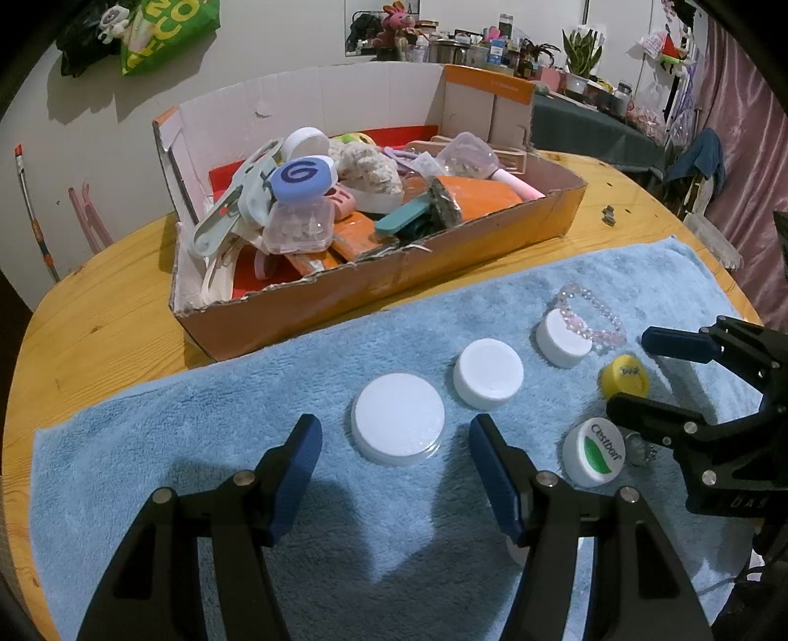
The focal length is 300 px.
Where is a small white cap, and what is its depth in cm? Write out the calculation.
Pixel: (488, 370)
Edges: (463, 350), (511, 397)
Size in pixels = √((511 - 463)² + (397 - 350)²) = 67 px
Real size ≈ 3.0 cm
Depth = focal length · real size / size in pixels = 300 · 3.0 / 67 = 13.4 cm
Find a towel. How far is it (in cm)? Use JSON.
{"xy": [387, 552], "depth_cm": 9.5}
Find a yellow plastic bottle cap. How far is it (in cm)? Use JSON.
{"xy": [625, 374], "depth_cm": 12.5}
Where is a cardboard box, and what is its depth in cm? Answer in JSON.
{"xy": [214, 130], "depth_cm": 18.3}
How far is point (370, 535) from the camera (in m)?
0.10
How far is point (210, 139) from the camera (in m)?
0.19
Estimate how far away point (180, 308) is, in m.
0.11
